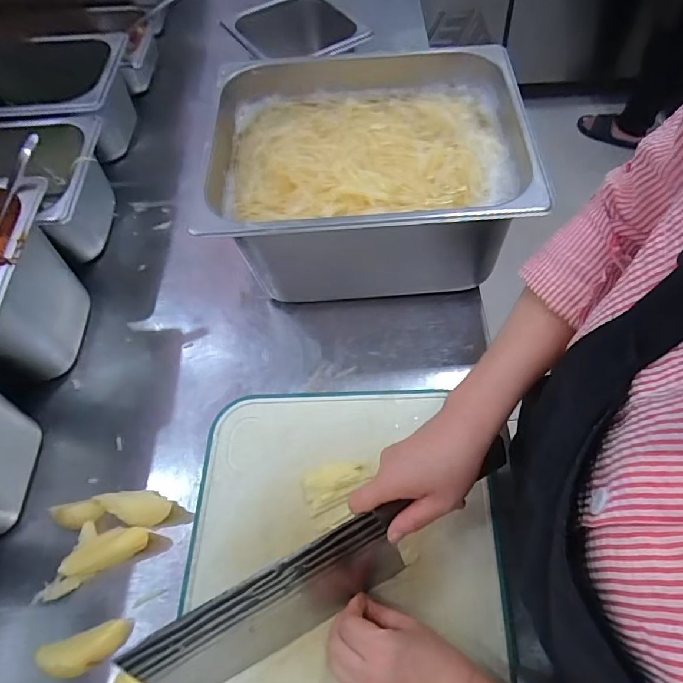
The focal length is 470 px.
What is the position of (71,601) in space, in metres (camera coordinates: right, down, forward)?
(-0.232, 0.228, 0.425)

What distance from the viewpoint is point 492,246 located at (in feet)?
1.551

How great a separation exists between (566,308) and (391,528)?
0.204 metres

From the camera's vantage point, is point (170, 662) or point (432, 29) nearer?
point (170, 662)

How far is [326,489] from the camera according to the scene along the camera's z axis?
1.416ft

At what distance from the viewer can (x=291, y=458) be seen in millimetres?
454

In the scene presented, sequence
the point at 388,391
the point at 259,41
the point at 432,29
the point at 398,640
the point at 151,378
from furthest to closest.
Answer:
the point at 432,29 > the point at 259,41 > the point at 151,378 > the point at 388,391 > the point at 398,640

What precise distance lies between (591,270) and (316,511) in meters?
0.307

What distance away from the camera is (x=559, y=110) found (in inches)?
77.94

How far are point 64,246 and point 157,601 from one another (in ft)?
1.300

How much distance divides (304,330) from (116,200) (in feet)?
1.051

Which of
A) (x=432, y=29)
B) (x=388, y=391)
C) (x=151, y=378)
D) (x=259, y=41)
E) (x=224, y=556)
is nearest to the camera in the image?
(x=224, y=556)

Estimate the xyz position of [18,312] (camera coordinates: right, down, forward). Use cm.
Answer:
(-29.1, -2.5, 46.9)

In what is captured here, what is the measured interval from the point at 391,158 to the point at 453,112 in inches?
4.38

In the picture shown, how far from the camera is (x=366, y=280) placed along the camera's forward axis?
1.661 feet

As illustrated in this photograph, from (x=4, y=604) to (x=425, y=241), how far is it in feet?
1.612

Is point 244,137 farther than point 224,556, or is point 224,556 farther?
point 244,137

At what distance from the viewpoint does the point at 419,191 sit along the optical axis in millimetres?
485

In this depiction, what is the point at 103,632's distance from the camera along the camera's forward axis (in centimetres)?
39.2

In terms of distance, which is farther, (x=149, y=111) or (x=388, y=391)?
(x=149, y=111)

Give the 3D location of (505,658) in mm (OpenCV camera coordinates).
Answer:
(130, 250, 342)

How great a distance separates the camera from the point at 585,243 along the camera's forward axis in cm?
31.3

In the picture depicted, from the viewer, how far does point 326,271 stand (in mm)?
488
